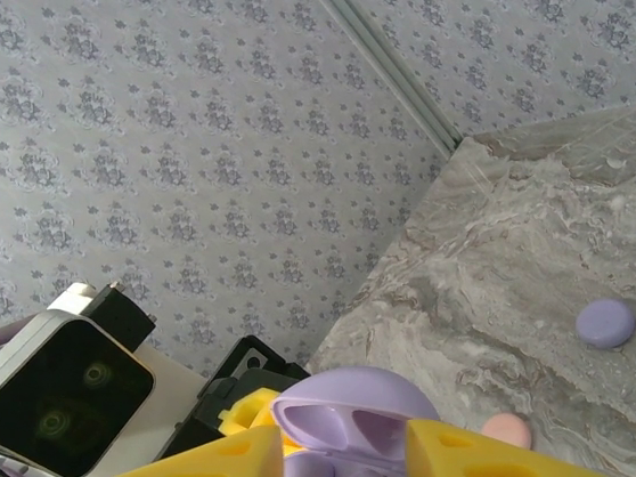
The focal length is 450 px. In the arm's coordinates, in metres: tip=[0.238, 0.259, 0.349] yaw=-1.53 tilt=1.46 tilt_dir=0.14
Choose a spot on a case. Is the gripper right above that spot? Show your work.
Case: pixel (347, 413)
Going straight down, the gripper lands at: (376, 464)
Gap right in the picture ~ 0.000 m
Gap up in the picture ~ 0.008 m
Picture right, in the arm's axes = (cos(yaw), sin(yaw)) = (cos(-1.53), sin(-1.53)) = (0.041, -0.999)
Picture up, in the arm's axes = (-sin(yaw), cos(yaw)) = (0.999, 0.041)
Move = gap right * picture right + gap up * picture up = 0.000 * (0.041, -0.999) + 0.008 * (0.999, 0.041) = (0.008, 0.000) m
Goal = tip + move = (0.238, 0.259) + (0.008, 0.000) = (0.246, 0.259) m
Distance to move = sqrt(0.008**2 + 0.000**2) = 0.008 m
Lined up (within 0.02 m)? 0.008 < 0.02, so yes
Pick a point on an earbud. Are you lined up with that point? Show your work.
Earbud: pixel (309, 474)
Going straight down, the gripper lands at: (376, 464)
Gap right in the picture ~ -0.013 m
Gap up in the picture ~ 0.001 m
Picture right, in the arm's axes = (cos(yaw), sin(yaw)) = (cos(-1.53), sin(-1.53)) = (0.041, -0.999)
Picture up, in the arm's axes = (-sin(yaw), cos(yaw)) = (0.999, 0.041)
Move = gap right * picture right + gap up * picture up = -0.013 * (0.041, -0.999) + 0.001 * (0.999, 0.041) = (0.000, 0.013) m
Goal = tip + move = (0.238, 0.259) + (0.000, 0.013) = (0.238, 0.272) m
Distance to move = sqrt(0.000**2 + 0.013**2) = 0.013 m
Lined up (within 0.02 m)? 0.013 < 0.02, so yes
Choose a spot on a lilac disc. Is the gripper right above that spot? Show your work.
Lilac disc: pixel (605, 324)
Going straight down, the gripper lands at: (376, 464)
Gap right in the picture ~ 0.061 m
Gap up in the picture ~ 0.256 m
Picture right, in the arm's axes = (cos(yaw), sin(yaw)) = (cos(-1.53), sin(-1.53)) = (0.041, -0.999)
Picture up, in the arm's axes = (-sin(yaw), cos(yaw)) = (0.999, 0.041)
Move = gap right * picture right + gap up * picture up = 0.061 * (0.041, -0.999) + 0.256 * (0.999, 0.041) = (0.258, -0.050) m
Goal = tip + move = (0.238, 0.259) + (0.258, -0.050) = (0.496, 0.209) m
Distance to move = sqrt(0.258**2 + (-0.050)**2) = 0.263 m
Lined up (within 0.02 m)? 0.263 >= 0.02, so no
